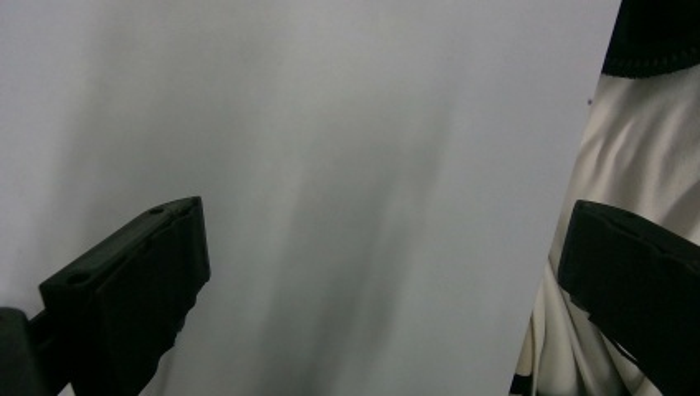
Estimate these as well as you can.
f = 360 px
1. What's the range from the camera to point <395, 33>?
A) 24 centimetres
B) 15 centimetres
B
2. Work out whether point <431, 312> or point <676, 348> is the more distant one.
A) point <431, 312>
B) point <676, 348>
A
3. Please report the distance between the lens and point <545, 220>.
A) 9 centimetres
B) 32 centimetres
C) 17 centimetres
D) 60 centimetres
C
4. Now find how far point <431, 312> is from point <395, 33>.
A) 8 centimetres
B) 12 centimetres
B
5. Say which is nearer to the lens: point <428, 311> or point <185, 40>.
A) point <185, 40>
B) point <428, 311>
A
